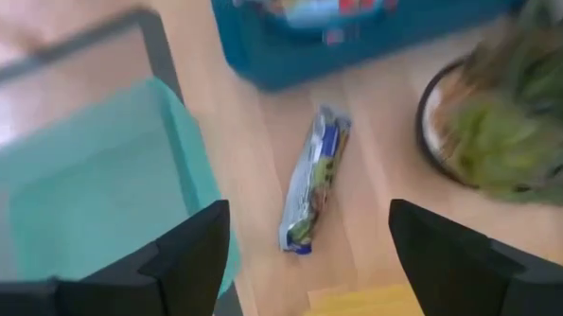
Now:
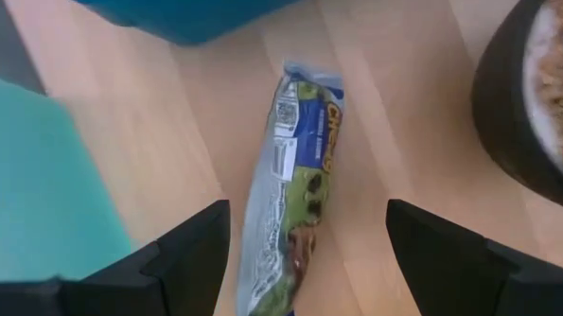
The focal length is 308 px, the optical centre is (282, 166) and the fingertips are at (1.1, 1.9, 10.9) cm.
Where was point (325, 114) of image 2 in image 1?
[338, 131]
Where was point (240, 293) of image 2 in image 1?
[283, 224]
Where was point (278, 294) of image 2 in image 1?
[305, 223]
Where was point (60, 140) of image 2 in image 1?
[188, 132]
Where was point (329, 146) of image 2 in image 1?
[339, 149]
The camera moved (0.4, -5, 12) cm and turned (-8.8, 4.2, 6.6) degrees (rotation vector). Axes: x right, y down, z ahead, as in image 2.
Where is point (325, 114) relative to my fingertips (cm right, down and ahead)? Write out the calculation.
Same point in image 1: (338, 131)
Lens distortion: small
Without the rotation = (338, 131) rotated by (8.8, -4.2, -6.6) degrees = (309, 77)
Parallax in y = 77 - 114 = -37 px
Pixels from centre = 77 - 166 = -89 px
Depth = (focal length * move down - pixels from centre * move ahead) / parallax = (308 * (-5) - (-89) * 12) / (-37) = (-1540 - (-1068)) / (-37) = -472 / (-37) = 12.8 cm
Right of the camera = (x - centre x) * depth / focal length = (325 - 282) * 12.8 / 308 = 1.8 cm
Down from the camera = (y - centre y) * depth / focal length = (114 - 166) * 12.8 / 308 = -2.2 cm
From the fingertips = (right, down, depth) - fingertips = (1.8, -2.2, 12.8) - (1.1, 1.9, 10.9) = (0.7, -4.1, 1.9) cm
Between the fingers? no
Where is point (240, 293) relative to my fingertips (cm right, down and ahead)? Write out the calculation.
Same point in image 1: (283, 224)
Lens distortion: small
Without the rotation = (283, 224) rotated by (8.8, -4.2, -6.6) degrees = (264, 177)
Parallax in y = 177 - 293 = -116 px
Pixels from centre = 177 - 166 = 11 px
Depth = (focal length * move down - pixels from centre * move ahead) / parallax = (308 * (-5) - 11 * 12) / (-116) = (-1540 - 132) / (-116) = -1672 / (-116) = 14.4 cm
Right of the camera = (x - centre x) * depth / focal length = (240 - 282) * 14.4 / 308 = -2.0 cm
Down from the camera = (y - centre y) * depth / focal length = (293 - 166) * 14.4 / 308 = 5.9 cm
From the fingertips = (right, down, depth) - fingertips = (-2.0, 5.9, 14.4) - (1.1, 1.9, 10.9) = (-3.1, 4.0, 3.5) cm
Between the fingers? no
